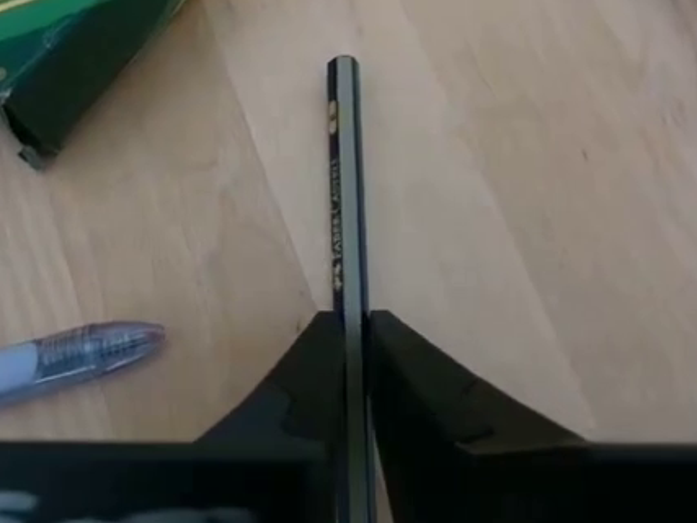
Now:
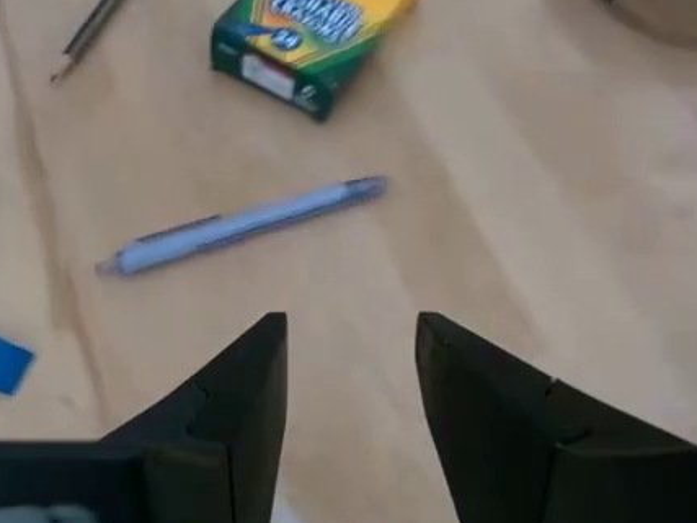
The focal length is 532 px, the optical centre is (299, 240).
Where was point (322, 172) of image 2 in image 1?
[16, 293]
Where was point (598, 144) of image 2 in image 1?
[672, 243]
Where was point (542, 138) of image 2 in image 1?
[546, 222]
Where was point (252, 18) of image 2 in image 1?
out of view
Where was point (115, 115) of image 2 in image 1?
out of view
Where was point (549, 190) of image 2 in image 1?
[545, 361]
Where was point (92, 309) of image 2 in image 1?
out of view
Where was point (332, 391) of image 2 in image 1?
out of view
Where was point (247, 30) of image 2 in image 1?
out of view
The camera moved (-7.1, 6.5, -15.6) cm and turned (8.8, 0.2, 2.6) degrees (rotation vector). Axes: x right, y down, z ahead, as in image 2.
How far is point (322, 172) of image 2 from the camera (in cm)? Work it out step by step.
In image 1: (16, 293)
Lens distortion: small
Corrected for the turn = (16, 293) rotated by (-8.8, -0.2, -2.6) degrees = (10, 391)
Parallax in x = 10 - 322 = -312 px
Pixels from centre = 10 - 299 = -289 px
Depth = (focal length * move right - pixels from centre * move ahead) / parallax = (532 * (-7.1) - (-289) * (-15.6)) / (-312) = (-3777.2 - 4508.4) / (-312) = -8285.6 / (-312) = 26.6 cm
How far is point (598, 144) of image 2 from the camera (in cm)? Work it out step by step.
In image 1: (672, 243)
Lens distortion: small
Corrected for the turn = (672, 243) rotated by (-8.8, -0.2, -2.6) degrees = (675, 308)
Parallax in y = 308 - 144 = 164 px
Pixels from centre = 308 - 240 = 68 px
Depth = (focal length * move down - pixels from centre * move ahead) / parallax = (532 * 6.5 - 68 * (-15.6)) / 164 = (3458 - (-1060.8)) / 164 = 4518.8 / 164 = 27.6 cm
